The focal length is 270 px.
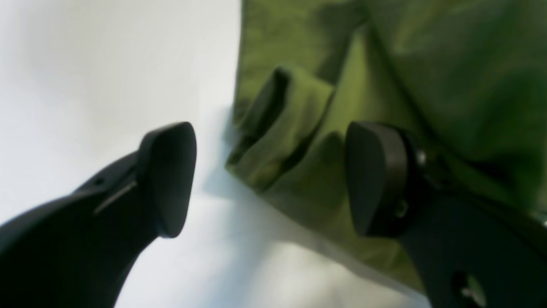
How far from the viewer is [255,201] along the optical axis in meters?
0.136

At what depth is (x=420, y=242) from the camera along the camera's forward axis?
0.240 feet

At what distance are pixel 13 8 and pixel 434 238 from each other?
176 millimetres

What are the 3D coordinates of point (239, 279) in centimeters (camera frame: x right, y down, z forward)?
(-1.7, 6.2, 13.3)

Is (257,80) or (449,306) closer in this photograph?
(449,306)

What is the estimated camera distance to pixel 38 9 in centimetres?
11.5

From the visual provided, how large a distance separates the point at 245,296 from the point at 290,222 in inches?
1.67

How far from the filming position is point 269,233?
0.452ft

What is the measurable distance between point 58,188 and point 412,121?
170mm

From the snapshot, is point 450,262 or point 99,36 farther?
point 99,36

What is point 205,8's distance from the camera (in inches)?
5.29

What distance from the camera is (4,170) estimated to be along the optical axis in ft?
0.360

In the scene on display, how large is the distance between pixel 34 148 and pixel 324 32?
14.8 cm

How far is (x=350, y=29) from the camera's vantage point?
0.505 ft

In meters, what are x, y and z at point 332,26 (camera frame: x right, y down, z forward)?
(0.033, -0.071, 0.152)

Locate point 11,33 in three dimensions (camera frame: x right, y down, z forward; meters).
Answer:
(-0.109, -0.050, 0.112)

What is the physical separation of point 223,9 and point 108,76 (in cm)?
6.3

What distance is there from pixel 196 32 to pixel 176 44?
0.012 metres

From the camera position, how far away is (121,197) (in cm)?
6.9

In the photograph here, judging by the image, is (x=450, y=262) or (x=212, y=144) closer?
(x=450, y=262)

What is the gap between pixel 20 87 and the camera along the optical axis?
0.369 feet
